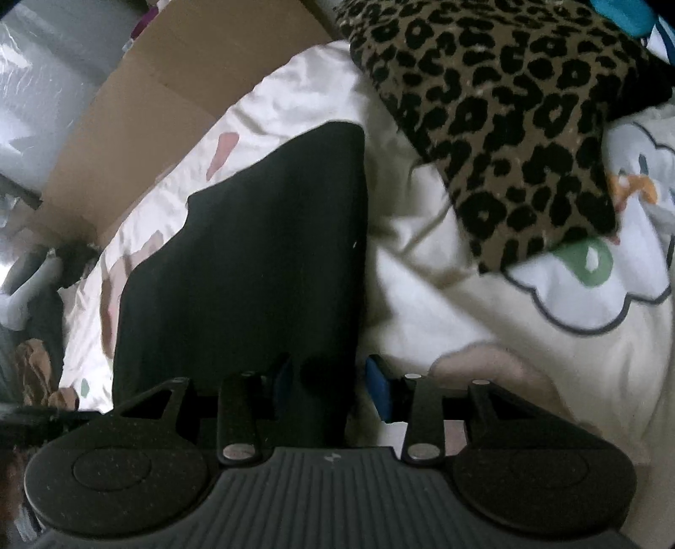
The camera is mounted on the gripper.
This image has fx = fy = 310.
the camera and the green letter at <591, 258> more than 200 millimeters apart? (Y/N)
N
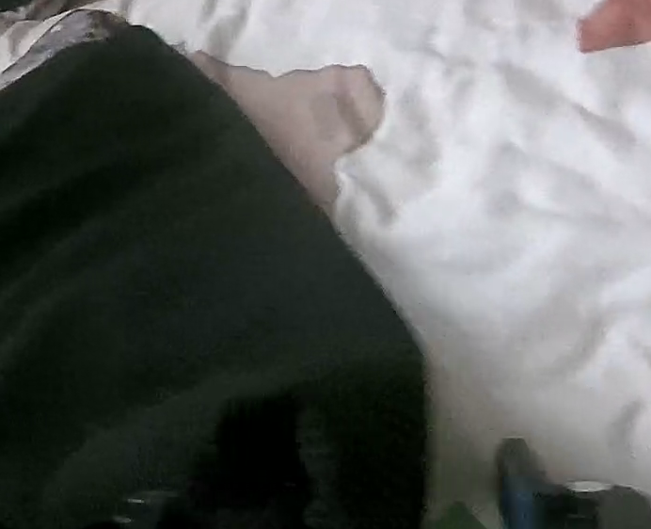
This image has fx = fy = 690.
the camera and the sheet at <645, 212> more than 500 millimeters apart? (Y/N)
N
